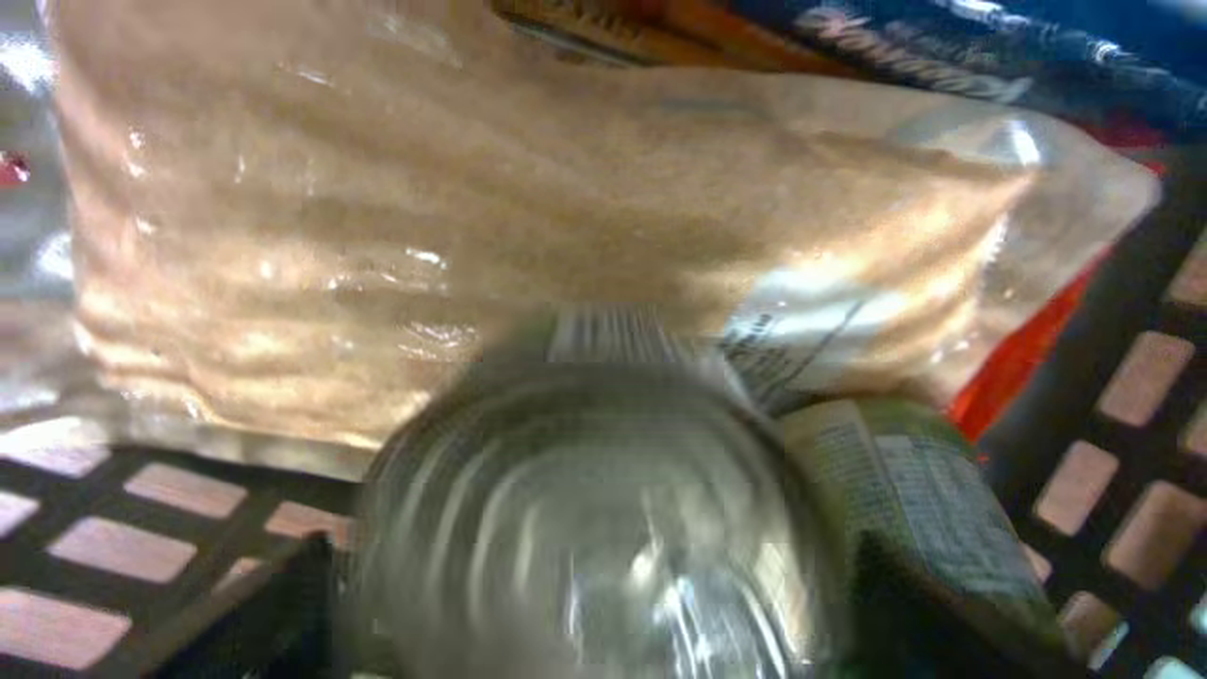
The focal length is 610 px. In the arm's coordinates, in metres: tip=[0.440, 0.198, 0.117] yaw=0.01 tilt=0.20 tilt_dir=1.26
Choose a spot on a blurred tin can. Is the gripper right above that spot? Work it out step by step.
Blurred tin can: at (587, 510)
Where the gripper would land: (596, 562)
Gap right in the image ≈ -0.003 m
Gap up in the image ≈ 0.018 m
Image right, in the arm's axes = (cos(yaw), sin(yaw)) = (cos(0.01), sin(0.01)) = (1.000, 0.010)
Image up, in the arm's axes = (-sin(yaw), cos(yaw)) = (-0.010, 1.000)
Move = gap right · image right + gap up · image up = -0.003 · (1.000, 0.010) + 0.018 · (-0.010, 1.000) = (-0.003, 0.018) m
New position = tip + move = (0.440, 0.198) + (-0.003, 0.018) = (0.437, 0.216) m
Distance to move = √((-0.003)² + 0.018²) = 0.018 m
Lined up (within 0.02 m)? 0.018 < 0.02, so yes
